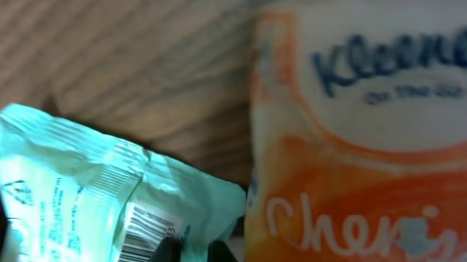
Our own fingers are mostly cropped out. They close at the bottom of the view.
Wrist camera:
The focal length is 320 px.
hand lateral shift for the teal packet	3 centimetres to the left
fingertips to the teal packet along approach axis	1 centimetre
